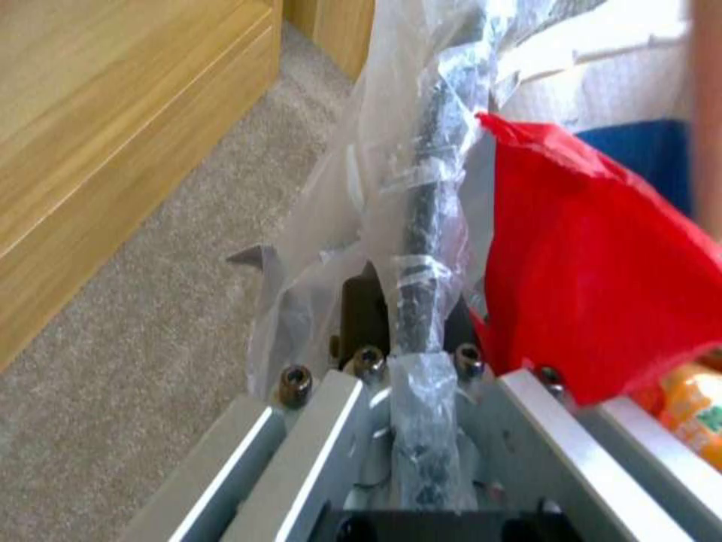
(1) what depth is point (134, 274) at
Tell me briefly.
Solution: Close to 359 mm.
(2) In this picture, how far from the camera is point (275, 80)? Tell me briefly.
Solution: 480 mm or so.
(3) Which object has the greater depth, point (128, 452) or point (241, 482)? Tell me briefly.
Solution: Point (128, 452) is the more distant one.
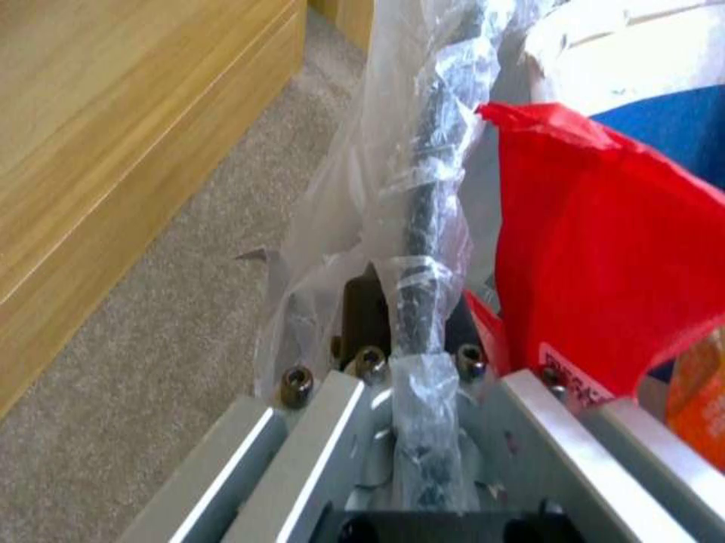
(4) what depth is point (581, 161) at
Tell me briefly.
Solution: Close to 94 mm.
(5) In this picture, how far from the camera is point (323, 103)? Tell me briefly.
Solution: 469 mm or so.
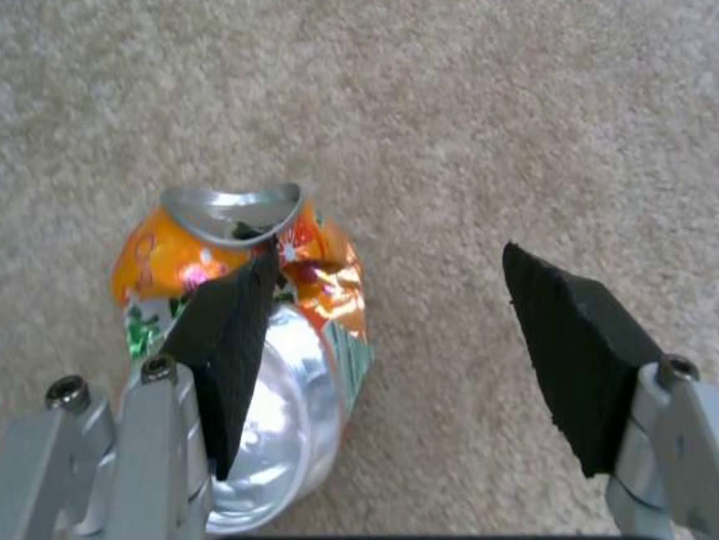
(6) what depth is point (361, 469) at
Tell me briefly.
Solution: Close to 161 mm.
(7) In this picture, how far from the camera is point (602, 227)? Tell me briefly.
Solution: 209 mm or so.
